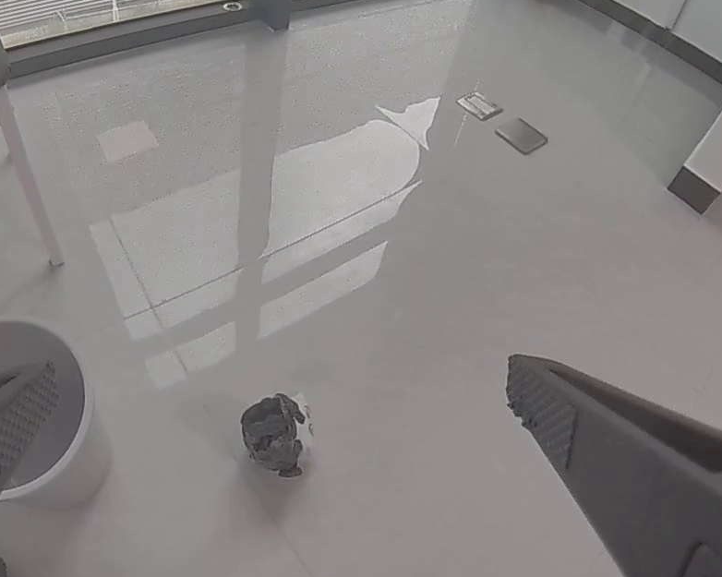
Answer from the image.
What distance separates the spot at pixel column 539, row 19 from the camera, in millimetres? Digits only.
1944
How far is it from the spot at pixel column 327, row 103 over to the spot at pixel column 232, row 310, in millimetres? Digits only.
705
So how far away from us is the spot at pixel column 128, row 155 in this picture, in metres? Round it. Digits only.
1.02
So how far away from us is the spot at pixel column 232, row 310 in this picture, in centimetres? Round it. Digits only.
87
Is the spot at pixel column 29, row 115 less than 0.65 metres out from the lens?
Nope
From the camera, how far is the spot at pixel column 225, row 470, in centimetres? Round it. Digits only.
73
